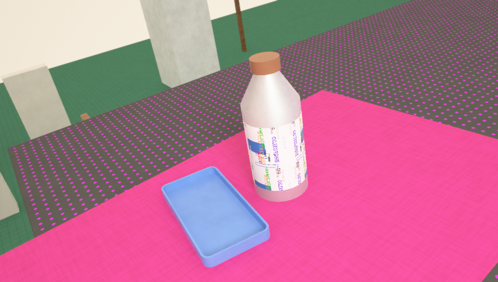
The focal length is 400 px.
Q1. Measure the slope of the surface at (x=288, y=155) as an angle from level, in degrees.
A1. 90

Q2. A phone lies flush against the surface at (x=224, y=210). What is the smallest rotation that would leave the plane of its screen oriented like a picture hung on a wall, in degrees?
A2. 90

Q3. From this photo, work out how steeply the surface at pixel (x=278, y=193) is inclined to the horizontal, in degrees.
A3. 90

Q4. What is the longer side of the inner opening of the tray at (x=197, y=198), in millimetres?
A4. 138

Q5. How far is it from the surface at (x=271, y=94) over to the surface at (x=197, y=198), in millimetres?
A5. 158

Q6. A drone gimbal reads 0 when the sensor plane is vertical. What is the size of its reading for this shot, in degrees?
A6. 29

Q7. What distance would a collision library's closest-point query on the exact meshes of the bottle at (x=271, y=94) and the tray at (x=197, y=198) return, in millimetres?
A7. 20

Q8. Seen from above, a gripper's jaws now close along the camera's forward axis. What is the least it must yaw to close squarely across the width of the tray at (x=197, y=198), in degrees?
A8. 62

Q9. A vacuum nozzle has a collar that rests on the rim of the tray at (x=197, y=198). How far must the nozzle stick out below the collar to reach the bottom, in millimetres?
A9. 10

